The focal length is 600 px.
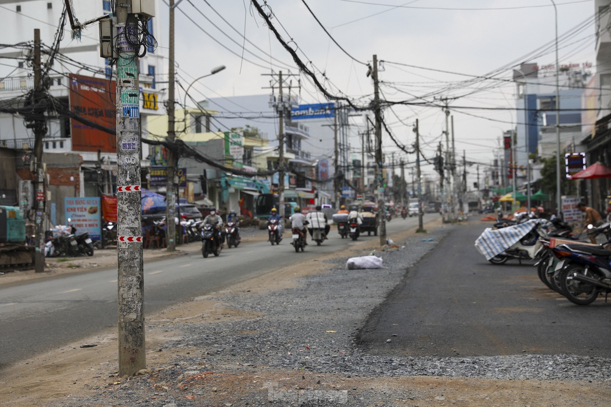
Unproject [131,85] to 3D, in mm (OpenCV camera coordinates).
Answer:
(-1730, -1172, 5941)

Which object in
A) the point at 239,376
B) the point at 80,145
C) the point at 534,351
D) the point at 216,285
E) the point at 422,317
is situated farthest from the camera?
the point at 80,145

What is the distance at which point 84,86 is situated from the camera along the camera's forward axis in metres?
36.3

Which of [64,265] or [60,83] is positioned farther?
[60,83]

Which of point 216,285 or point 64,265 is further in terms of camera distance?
point 64,265

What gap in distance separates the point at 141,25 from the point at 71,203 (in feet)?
67.7

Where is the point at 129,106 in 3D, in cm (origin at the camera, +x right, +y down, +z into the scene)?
(-175, -96, 591)

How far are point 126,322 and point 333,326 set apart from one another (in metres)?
3.49

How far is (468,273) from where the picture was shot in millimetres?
14594

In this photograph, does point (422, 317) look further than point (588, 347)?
Yes

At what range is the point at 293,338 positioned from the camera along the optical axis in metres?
7.61

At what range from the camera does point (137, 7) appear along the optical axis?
5.87m

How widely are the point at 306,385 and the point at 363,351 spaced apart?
68.8 inches

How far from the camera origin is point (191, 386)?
524 centimetres

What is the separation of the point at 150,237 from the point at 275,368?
22657mm

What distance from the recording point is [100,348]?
754 centimetres

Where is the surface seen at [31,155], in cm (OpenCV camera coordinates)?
(-889, -155, 1936)

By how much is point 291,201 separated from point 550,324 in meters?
66.0

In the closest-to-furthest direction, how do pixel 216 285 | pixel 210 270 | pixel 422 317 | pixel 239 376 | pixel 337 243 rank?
1. pixel 239 376
2. pixel 422 317
3. pixel 216 285
4. pixel 210 270
5. pixel 337 243

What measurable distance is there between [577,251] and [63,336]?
7.99 metres

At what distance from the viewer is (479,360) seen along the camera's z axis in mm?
6191

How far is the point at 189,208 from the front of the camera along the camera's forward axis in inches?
1378

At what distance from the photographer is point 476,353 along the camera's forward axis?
6.59 m
